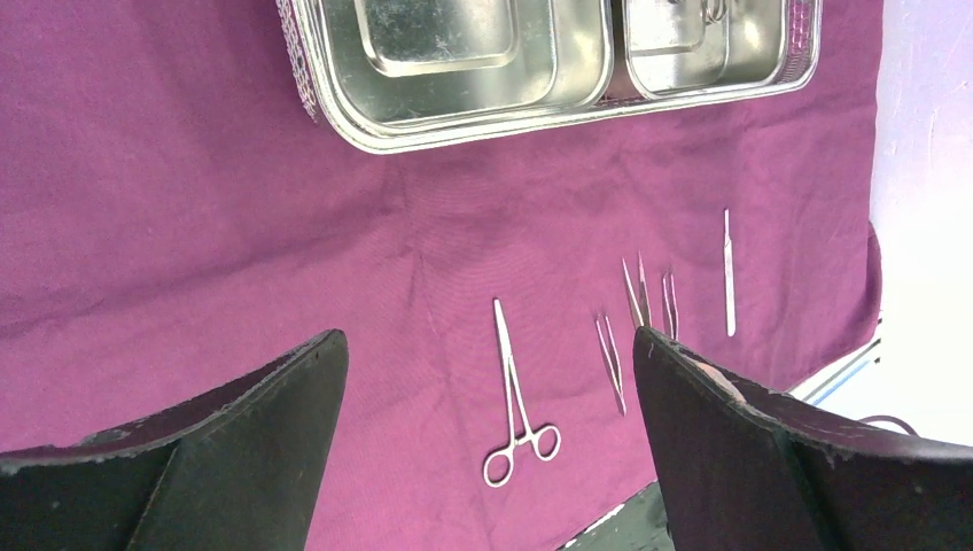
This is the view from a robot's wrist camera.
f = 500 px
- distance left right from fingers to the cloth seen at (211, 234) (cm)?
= 13.4 left
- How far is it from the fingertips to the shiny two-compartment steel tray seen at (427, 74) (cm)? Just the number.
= 18.0
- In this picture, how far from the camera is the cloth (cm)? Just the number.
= 23.8
